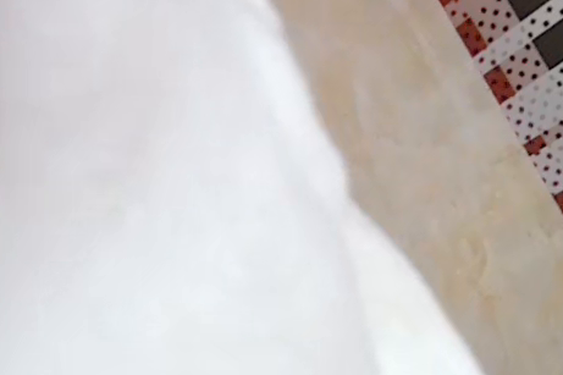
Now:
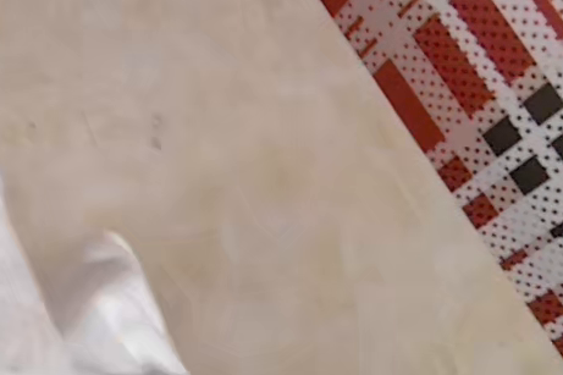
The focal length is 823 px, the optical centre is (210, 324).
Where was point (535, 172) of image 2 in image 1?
out of view
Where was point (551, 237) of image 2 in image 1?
out of view
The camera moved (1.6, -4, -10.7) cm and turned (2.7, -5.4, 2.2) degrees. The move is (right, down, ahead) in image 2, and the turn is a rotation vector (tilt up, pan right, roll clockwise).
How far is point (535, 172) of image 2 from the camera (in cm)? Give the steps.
Same point in image 1: out of view, so can't triangulate
Estimated depth ≈ 54.2 cm
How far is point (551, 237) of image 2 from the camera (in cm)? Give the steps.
Same point in image 1: out of view, so can't triangulate
Estimated depth ≈ 55.0 cm
